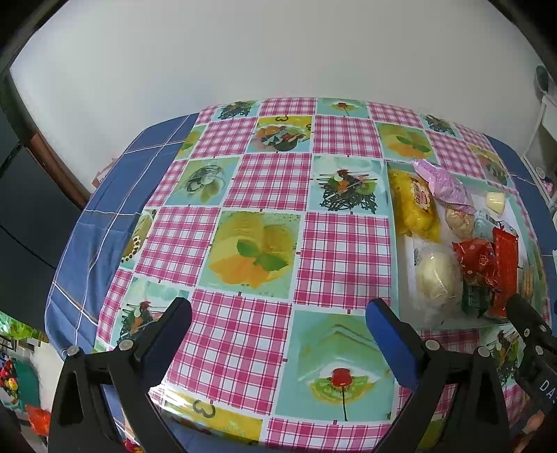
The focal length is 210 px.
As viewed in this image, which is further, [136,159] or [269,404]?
[136,159]

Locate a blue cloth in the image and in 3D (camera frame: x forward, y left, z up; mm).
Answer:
[114,181], at (439, 439, 158)

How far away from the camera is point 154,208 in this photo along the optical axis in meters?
0.340

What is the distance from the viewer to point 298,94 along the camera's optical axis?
43.4 centimetres

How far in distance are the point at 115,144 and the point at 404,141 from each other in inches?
38.81

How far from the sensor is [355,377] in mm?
168

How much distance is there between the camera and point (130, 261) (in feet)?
0.958

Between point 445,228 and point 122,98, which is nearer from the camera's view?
point 445,228

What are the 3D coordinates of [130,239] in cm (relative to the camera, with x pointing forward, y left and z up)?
(31.6, 26.0, 0.0)

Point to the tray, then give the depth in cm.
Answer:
[400,244], 23.7 cm

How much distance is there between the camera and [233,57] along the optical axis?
0.369m

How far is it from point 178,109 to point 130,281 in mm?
531

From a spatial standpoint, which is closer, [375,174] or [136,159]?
[375,174]

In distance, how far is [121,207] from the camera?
37.0cm

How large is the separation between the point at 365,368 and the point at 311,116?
1.451 feet

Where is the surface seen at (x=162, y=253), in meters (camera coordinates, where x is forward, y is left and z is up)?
(0.288, 0.172, -0.022)

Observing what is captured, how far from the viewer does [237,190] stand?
0.327m

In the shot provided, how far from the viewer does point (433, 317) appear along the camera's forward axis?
0.544ft

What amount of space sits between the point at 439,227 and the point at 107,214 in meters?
0.609
